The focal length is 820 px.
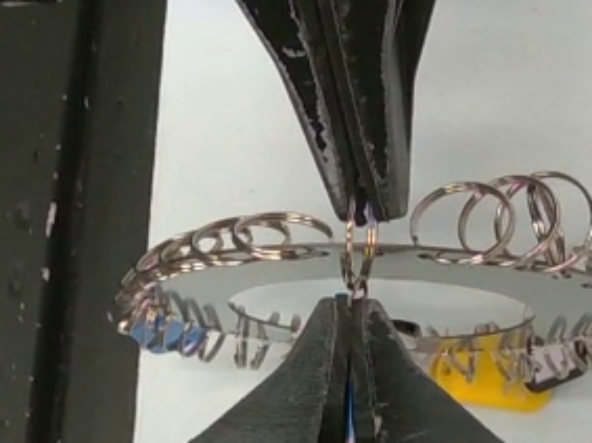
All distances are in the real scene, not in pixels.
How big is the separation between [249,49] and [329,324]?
0.28 meters

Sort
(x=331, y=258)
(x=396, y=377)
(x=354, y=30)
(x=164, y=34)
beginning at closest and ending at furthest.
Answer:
1. (x=396, y=377)
2. (x=354, y=30)
3. (x=331, y=258)
4. (x=164, y=34)

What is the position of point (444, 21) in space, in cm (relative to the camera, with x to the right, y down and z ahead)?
(7.0, -9.4, 38.3)

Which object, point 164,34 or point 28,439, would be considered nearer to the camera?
point 28,439

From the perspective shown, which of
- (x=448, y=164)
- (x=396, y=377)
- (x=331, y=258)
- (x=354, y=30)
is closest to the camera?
(x=396, y=377)

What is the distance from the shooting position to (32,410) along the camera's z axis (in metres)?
0.34

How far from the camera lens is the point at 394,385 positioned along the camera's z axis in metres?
0.10

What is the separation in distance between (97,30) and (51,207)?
3.71 inches

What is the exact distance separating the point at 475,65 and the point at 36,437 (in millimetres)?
250

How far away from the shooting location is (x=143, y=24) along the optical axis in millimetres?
401

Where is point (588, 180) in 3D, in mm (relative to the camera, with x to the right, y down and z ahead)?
(130, -18, 355)

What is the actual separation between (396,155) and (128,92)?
0.832 ft

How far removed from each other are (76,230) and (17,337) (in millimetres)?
52

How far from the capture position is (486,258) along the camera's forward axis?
192mm

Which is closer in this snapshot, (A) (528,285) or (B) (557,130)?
(A) (528,285)

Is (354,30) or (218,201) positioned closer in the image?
(354,30)

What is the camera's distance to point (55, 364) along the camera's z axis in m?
0.35

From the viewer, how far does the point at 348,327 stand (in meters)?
0.13

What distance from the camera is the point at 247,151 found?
1.217 feet

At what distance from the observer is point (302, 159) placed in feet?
1.21

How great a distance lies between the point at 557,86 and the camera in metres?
0.37

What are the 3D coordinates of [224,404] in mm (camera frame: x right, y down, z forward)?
(-29, 75, 337)

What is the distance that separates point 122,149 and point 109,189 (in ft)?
0.07
